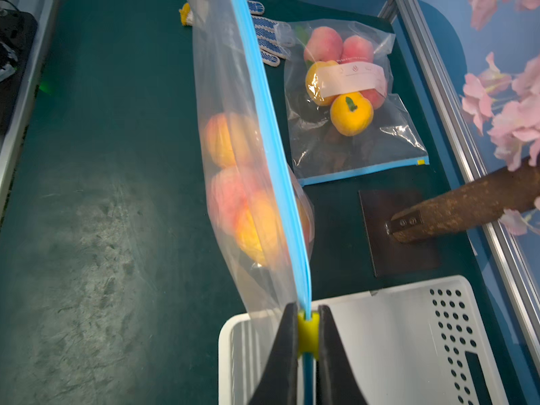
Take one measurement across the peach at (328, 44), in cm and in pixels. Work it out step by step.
True size ≈ 7.2 cm
Edges: (306, 44), (342, 44)
Size in the image = 342 − 306 = 36 px
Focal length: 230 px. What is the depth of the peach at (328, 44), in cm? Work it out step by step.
Distance from the camera = focal length × true size ÷ size in the image = 230 × 7.2 ÷ 36 = 46.0 cm
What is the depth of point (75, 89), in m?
0.348
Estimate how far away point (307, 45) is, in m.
0.472
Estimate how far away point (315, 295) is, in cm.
34.2
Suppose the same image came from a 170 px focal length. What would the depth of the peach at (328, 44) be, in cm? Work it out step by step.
Distance from the camera = focal length × true size ÷ size in the image = 170 × 7.2 ÷ 36 = 34.0 cm
